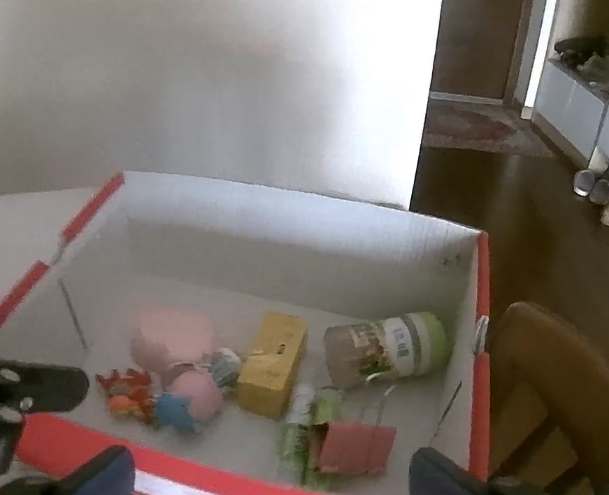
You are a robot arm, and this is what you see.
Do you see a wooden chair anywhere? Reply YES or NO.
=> YES
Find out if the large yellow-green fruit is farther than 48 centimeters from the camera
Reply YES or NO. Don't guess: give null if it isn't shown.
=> null
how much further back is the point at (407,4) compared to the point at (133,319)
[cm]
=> The point at (407,4) is farther by 66.7 centimeters.
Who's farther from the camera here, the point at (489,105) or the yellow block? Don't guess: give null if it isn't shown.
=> Farther: the point at (489,105)
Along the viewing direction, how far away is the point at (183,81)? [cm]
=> Close to 114.3 centimeters.
